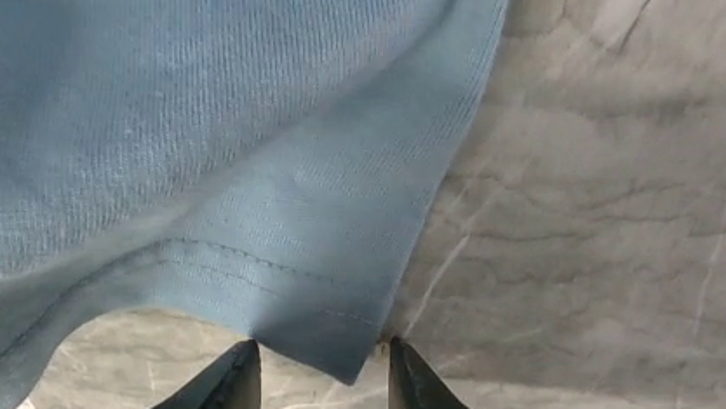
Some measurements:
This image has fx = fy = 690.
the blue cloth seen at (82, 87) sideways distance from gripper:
3.1 centimetres to the left.
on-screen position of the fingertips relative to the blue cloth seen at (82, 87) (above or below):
Below.
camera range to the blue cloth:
9.3 centimetres.
